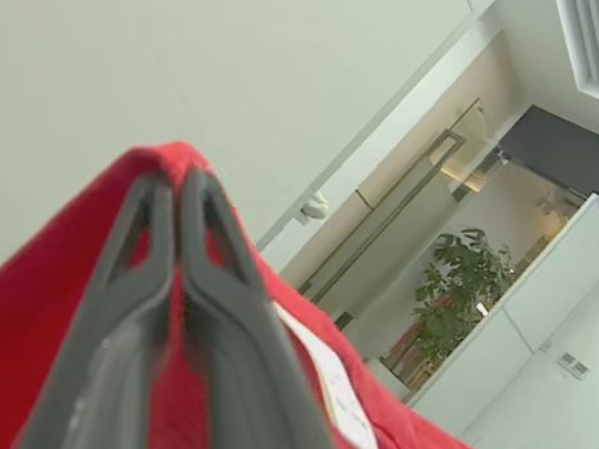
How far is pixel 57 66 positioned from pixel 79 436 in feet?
2.432

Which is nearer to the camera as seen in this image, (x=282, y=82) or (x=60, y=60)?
(x=60, y=60)

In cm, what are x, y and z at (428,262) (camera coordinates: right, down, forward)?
(79.6, 22.9, 436.7)

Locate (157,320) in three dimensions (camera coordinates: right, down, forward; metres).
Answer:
(-0.017, 0.012, 0.077)

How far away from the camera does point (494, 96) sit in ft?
13.345

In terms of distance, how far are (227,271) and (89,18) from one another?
0.712 metres

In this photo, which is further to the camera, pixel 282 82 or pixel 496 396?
pixel 496 396

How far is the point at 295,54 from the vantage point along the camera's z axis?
93.9 cm

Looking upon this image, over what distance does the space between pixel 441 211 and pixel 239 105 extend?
3.479 m

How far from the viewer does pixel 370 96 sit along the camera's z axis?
1076 millimetres

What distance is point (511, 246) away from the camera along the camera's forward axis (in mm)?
4088

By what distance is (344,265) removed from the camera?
4.127 metres

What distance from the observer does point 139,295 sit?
77 millimetres

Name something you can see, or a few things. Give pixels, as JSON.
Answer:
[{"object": "potted plant", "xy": [457, 294]}]

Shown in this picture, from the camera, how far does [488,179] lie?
433.2 centimetres

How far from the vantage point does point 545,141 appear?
4.061 meters

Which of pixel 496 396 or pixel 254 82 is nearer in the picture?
pixel 254 82

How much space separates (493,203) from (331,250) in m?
1.051
